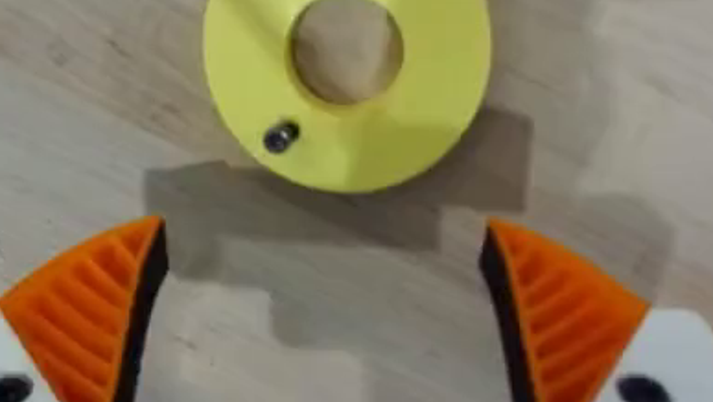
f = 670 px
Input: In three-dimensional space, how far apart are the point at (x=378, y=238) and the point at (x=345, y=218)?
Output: The vector from the point at (x=378, y=238) to the point at (x=345, y=218) has a length of 1.5 centimeters.
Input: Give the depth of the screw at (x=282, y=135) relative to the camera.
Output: The range from the camera to the screw at (x=282, y=135) is 21.4 centimeters.
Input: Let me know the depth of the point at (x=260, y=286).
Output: The camera is separated from the point at (x=260, y=286) by 26.0 centimeters.
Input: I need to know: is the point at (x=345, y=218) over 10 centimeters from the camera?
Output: Yes.
